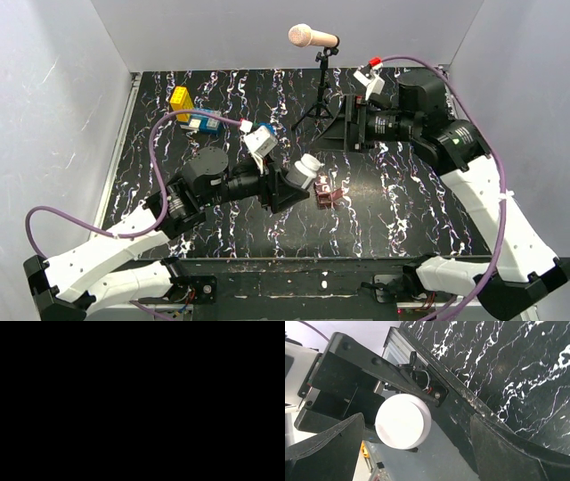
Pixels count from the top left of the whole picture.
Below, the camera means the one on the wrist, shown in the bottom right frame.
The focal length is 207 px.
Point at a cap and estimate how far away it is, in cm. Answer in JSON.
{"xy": [403, 421], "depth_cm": 17.2}
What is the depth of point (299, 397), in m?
0.208
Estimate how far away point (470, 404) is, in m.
0.546
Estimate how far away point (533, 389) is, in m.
0.415
